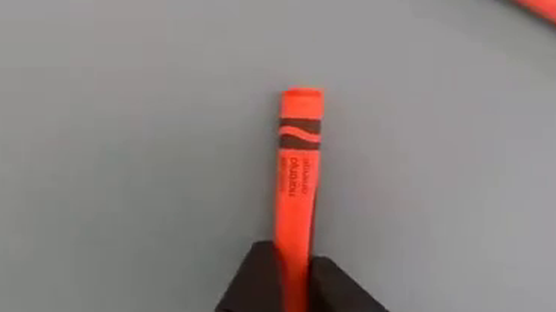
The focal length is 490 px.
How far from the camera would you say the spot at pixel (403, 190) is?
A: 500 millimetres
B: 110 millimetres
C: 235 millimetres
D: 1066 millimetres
B
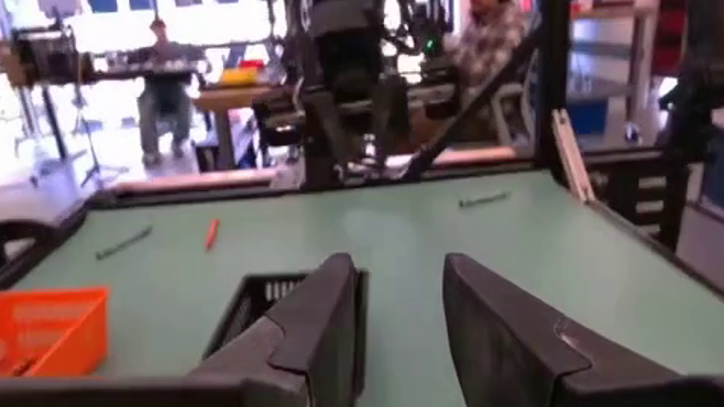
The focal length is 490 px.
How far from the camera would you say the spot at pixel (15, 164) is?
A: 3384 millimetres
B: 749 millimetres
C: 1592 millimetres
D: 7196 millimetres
A
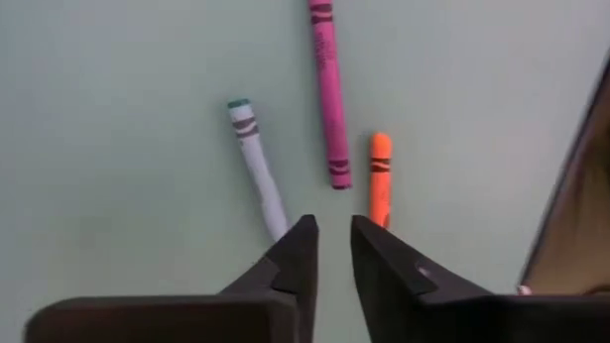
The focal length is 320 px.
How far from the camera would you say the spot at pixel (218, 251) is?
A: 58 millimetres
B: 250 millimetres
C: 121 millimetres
C
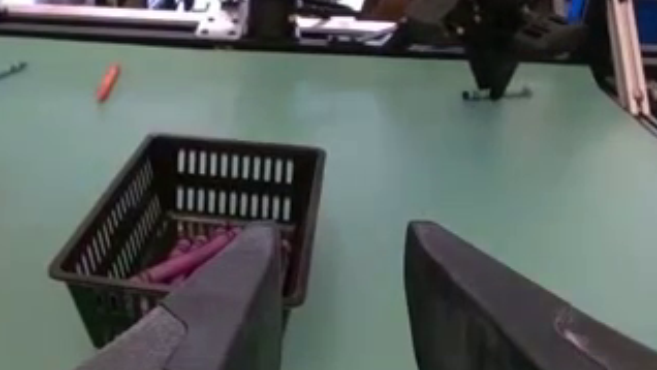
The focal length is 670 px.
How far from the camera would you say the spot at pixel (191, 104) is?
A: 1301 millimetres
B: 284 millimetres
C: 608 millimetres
C
